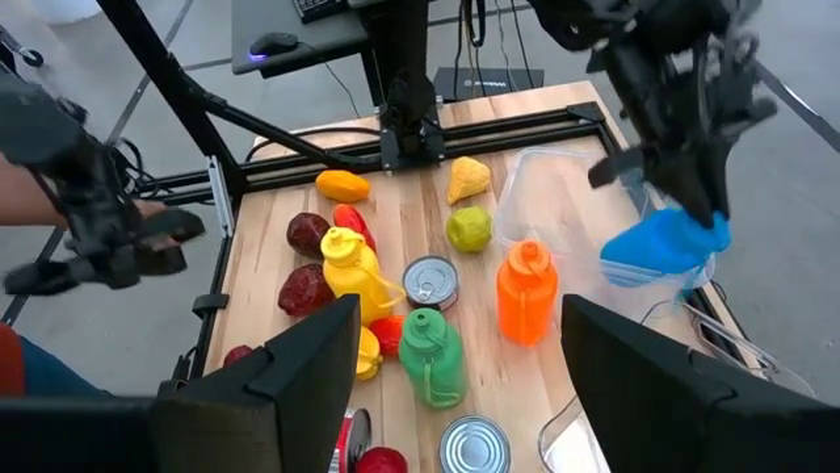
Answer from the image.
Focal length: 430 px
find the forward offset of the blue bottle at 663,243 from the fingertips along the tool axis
Roughly 0.337 meters.
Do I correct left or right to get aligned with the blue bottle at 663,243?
Right.
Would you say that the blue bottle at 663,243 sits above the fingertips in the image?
Yes.
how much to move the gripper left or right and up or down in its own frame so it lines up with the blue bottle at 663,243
Right: 0.256 meters and down: 0.114 meters.
